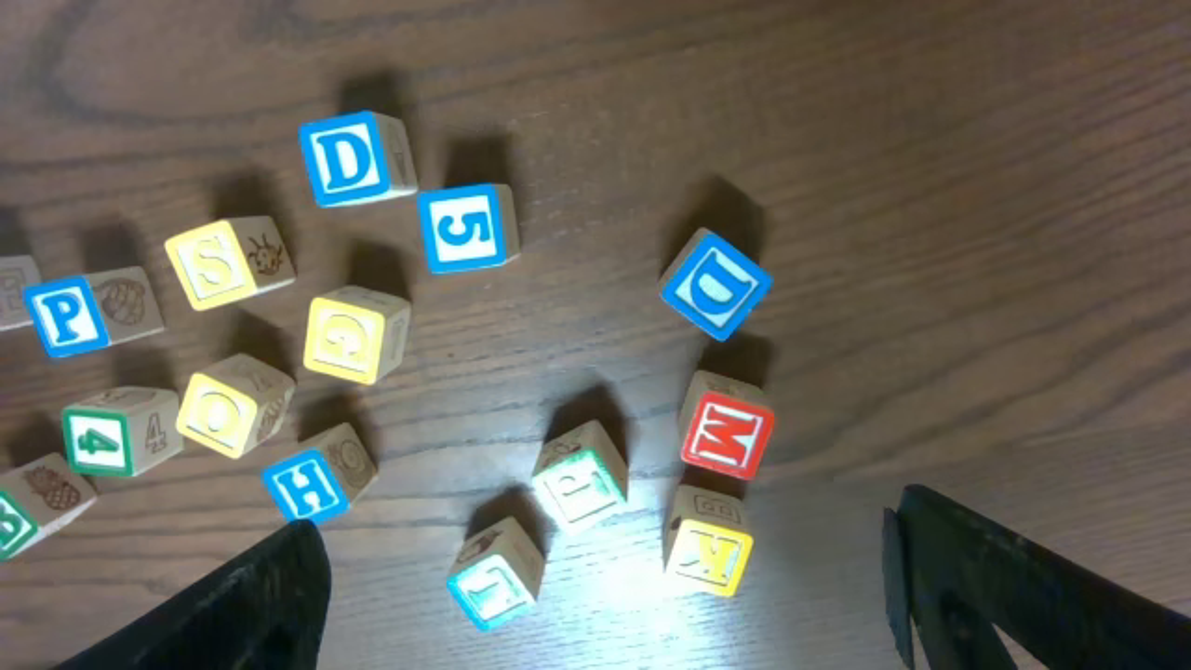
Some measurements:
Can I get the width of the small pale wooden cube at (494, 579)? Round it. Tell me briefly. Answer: Close to 0.04m.
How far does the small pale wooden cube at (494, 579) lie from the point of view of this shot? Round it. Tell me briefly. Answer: Maybe 0.26m.
